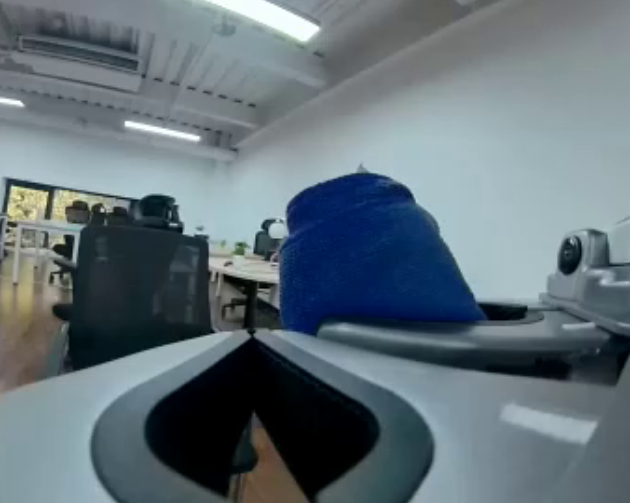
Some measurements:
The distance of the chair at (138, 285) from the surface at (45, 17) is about 3.31 m.
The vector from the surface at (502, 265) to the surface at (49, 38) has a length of 4.43 m.
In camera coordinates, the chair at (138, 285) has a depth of 0.86 m.
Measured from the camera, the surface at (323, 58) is 2.70 m away.
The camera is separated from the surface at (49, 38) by 1.53 m.
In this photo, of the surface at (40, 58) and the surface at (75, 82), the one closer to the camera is the surface at (40, 58).
